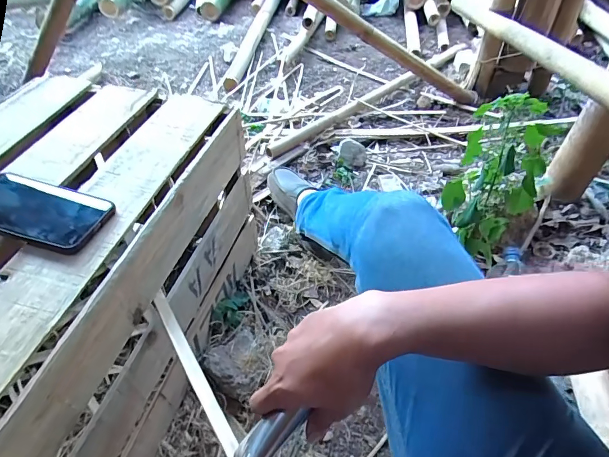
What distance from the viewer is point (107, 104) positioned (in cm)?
63.8

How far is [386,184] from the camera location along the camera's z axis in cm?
100.0

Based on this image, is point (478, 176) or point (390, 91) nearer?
point (478, 176)

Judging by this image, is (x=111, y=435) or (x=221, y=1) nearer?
(x=111, y=435)

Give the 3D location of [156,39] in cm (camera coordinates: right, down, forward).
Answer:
(-66.2, -84.7, 178.0)

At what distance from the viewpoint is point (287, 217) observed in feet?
3.079

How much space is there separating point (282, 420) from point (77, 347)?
0.215 meters

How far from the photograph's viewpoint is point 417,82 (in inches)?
51.70

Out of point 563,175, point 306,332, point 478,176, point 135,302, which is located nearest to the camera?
point 306,332

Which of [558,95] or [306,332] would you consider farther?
[558,95]

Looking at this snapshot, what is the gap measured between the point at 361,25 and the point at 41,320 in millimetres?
1067

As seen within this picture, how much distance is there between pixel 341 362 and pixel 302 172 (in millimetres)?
808

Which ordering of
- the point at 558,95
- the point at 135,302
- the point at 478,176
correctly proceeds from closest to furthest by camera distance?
the point at 135,302
the point at 478,176
the point at 558,95

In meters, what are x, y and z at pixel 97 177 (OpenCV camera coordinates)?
(-0.264, -0.065, 0.508)

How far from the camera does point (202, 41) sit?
1.726 meters

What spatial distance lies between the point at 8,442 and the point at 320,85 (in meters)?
1.329

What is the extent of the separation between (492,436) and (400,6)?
6.046 feet

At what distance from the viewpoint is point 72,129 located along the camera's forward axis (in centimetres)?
58.4

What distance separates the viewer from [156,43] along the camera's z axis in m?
1.746

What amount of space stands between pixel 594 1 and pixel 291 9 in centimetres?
120.4

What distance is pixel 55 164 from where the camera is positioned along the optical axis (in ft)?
1.716

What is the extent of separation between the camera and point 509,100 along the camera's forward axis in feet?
2.008

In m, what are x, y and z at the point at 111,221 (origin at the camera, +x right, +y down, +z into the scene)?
(-0.223, -0.008, 0.459)
